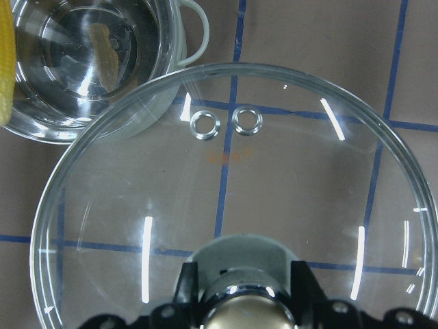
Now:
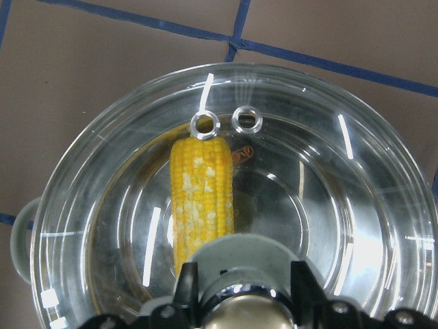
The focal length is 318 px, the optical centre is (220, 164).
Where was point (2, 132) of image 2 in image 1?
out of view
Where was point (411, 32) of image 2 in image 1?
out of view
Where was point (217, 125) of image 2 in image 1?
moved
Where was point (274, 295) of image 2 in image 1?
moved
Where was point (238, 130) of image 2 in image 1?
moved
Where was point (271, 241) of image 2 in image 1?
moved
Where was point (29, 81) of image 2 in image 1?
out of view
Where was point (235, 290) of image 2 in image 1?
moved
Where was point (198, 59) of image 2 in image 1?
out of view
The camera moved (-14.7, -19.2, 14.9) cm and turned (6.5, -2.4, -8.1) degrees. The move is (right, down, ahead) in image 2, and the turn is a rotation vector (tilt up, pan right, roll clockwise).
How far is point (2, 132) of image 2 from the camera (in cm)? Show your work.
Match in image 1: out of view, so can't triangulate
Depth by eye ≈ 34.1 cm
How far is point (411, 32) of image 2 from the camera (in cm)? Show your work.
Match in image 1: out of view, so can't triangulate
Depth by eye ≈ 32.7 cm
